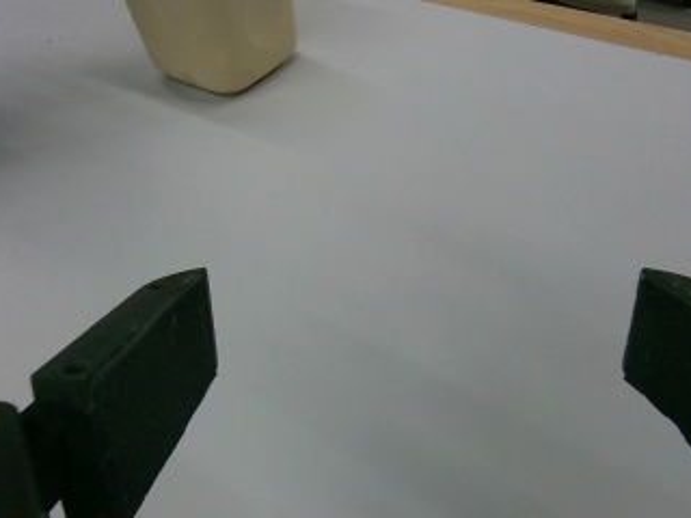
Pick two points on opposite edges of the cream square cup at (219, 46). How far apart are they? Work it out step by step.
Real size ≈ 9.5 cm
Edge pixels: (145, 46), (294, 46)
Apparent size = 294 - 145 = 149 px
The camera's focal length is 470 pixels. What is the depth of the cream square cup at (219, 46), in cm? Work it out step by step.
Distance from the camera = focal length · real size / apparent size = 470 · 9.5 / 149 = 30.0 cm
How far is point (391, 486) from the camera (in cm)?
15.2
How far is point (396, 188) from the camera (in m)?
0.244
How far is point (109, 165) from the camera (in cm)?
26.4
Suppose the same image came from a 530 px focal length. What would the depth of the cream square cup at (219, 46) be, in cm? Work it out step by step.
Distance from the camera = focal length · real size / apparent size = 530 · 9.5 / 149 = 33.8 cm
